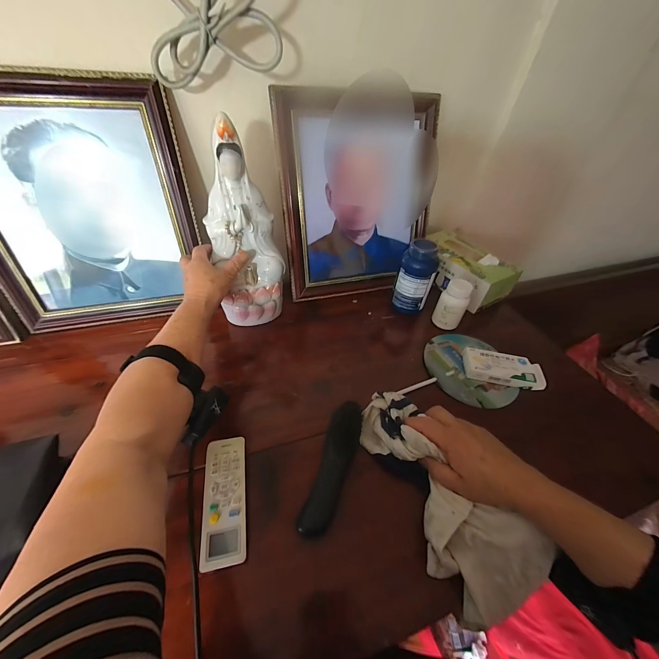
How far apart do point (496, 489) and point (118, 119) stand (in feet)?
2.30

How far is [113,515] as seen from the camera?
7.68 inches

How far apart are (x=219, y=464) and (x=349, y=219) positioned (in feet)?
1.62

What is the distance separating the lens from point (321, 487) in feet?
1.16

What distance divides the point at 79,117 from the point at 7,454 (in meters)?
0.45

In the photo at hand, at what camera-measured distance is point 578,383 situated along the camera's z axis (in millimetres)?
527

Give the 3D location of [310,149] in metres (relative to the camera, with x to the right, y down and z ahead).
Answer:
(-0.035, -0.327, 0.508)

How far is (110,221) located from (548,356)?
88.7 cm

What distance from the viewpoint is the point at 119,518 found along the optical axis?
196mm

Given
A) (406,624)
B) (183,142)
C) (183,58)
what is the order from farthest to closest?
(183,142)
(183,58)
(406,624)

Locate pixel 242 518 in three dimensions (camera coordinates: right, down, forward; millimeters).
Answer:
(-99, 215, 318)

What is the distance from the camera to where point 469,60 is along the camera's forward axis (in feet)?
2.00

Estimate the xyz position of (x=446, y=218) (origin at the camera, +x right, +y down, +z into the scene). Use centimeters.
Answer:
(37.2, -35.2, 88.7)

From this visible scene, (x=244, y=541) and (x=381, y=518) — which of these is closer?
(x=244, y=541)

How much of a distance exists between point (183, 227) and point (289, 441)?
0.41 metres

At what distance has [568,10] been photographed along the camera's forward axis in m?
0.62

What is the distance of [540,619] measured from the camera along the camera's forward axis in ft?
2.55

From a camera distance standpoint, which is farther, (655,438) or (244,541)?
(655,438)

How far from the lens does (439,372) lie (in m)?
0.50

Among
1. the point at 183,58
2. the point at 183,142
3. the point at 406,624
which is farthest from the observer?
the point at 183,142

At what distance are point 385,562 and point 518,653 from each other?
1.10 meters

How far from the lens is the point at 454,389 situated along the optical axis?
18.77 inches

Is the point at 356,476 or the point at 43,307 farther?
the point at 43,307
